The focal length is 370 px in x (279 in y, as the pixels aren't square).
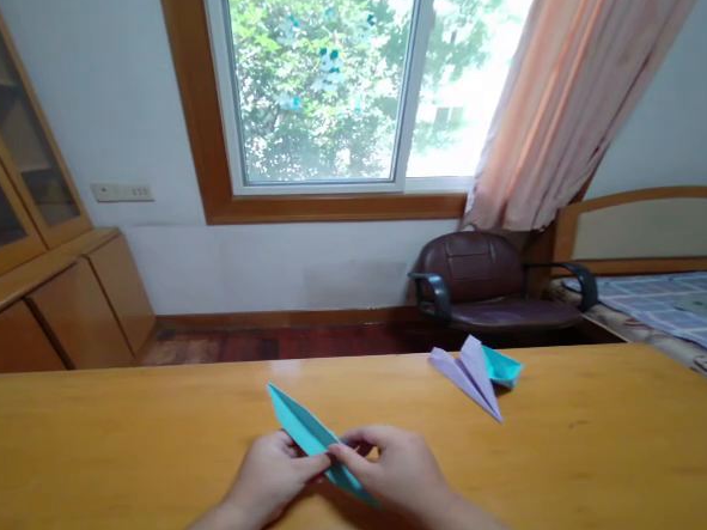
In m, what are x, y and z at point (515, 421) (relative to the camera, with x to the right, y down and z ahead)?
(0.218, 0.278, 0.487)

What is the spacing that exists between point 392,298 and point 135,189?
4.474 ft

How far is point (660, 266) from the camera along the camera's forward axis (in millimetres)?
1958

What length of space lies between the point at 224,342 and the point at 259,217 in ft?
2.722

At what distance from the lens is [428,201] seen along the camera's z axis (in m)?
1.889

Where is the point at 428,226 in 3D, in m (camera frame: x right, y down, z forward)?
(0.345, -0.225, 1.948)

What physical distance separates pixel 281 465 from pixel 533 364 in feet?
1.759

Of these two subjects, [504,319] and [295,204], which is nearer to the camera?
[504,319]

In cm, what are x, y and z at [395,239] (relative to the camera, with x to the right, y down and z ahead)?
(19.5, -15.4, 194.1)

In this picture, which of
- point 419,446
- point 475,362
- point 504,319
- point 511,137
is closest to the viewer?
point 419,446

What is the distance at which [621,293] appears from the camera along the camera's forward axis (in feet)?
5.693

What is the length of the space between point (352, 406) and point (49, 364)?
0.996 m

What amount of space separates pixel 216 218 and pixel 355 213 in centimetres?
62.7

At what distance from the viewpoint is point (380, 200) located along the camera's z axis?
1.822m

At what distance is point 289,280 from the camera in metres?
1.918

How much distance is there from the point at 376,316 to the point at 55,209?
1.622m

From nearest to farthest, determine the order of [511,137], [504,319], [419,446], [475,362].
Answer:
[419,446] → [475,362] → [504,319] → [511,137]

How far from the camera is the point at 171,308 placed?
189.2 centimetres

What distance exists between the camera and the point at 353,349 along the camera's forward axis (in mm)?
1796

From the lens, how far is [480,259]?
1.825 meters

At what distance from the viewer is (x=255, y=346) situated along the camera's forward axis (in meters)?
1.778

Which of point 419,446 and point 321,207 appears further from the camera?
point 321,207

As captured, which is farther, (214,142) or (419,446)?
(214,142)
